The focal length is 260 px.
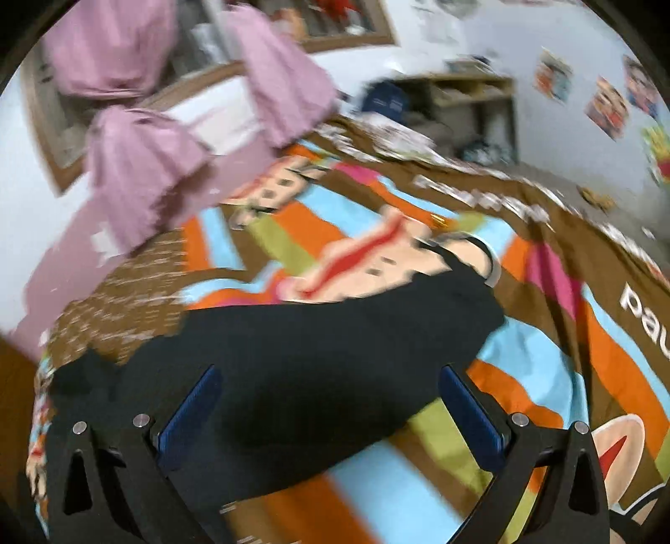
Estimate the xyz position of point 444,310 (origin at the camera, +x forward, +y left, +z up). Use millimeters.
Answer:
(324, -152, -27)

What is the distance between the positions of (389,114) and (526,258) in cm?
81.7

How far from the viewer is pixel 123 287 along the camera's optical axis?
0.65 m

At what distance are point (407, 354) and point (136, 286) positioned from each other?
0.77 meters

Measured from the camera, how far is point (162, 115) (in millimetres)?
625

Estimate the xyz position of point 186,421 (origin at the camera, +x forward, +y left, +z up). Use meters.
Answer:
(0.074, 0.053, -0.048)

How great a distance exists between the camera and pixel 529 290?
0.32 meters

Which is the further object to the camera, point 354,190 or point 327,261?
point 354,190

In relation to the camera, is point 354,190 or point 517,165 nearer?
point 354,190

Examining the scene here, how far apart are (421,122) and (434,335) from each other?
0.97 metres

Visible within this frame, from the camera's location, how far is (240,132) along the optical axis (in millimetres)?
856

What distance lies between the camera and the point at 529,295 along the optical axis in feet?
1.02

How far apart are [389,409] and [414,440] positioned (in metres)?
0.04

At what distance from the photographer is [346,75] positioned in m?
0.90

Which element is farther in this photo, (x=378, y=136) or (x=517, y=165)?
(x=517, y=165)

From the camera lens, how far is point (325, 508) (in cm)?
18.6

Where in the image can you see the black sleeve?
(335, 356)

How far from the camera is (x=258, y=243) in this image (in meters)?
0.60
